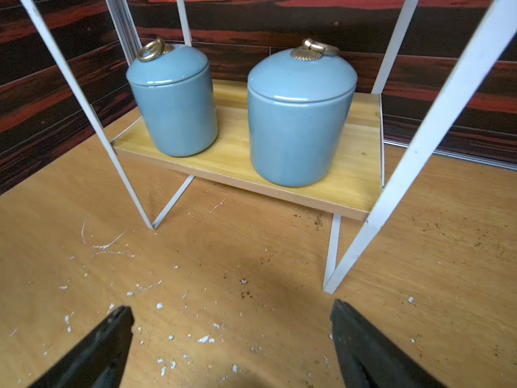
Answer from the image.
Operator: More than 50 mm wide: is that true of the blue canister at pixel (301, 84)?
Robot: yes
Operator: Estimate the true distance between the blue canister at pixel (301, 84) and the shelf leg at pixel (52, 42). Use a full sentence.
Robot: The actual distance between the blue canister at pixel (301, 84) and the shelf leg at pixel (52, 42) is close to 204 mm.
Operator: When you look at this photo, can you tell me which of the two, the blue canister at pixel (301, 84) or the shelf leg at pixel (52, 42), is positioned farther away from the camera that took it? Use a full sentence.
Robot: Between the blue canister at pixel (301, 84) and the shelf leg at pixel (52, 42), the one lying at greater depth is the shelf leg.
